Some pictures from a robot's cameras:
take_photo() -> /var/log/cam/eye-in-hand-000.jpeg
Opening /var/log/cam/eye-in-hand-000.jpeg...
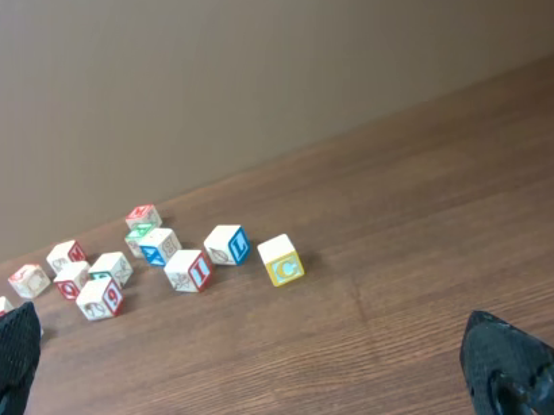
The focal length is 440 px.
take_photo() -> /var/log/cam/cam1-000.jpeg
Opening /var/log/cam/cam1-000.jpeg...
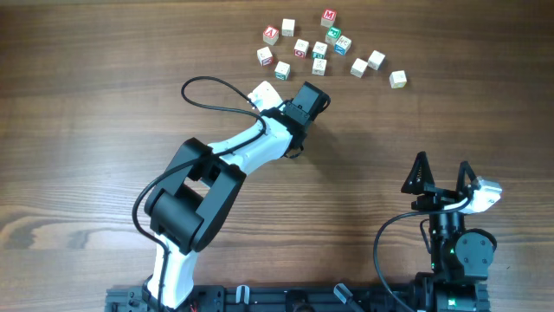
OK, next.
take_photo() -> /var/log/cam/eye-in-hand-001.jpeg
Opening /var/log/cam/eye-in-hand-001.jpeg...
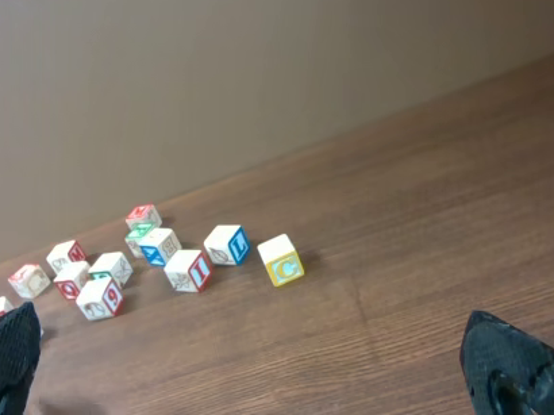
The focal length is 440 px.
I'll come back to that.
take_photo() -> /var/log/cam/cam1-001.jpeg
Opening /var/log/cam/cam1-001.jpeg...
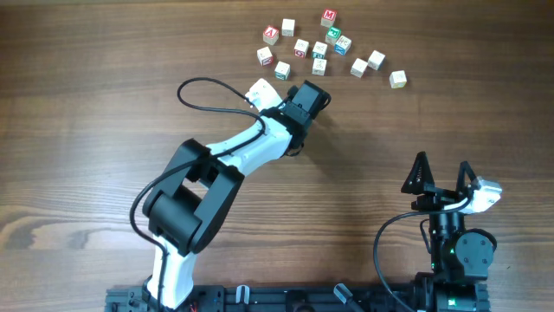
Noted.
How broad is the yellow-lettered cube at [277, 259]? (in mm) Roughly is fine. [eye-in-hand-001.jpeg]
~31mm.

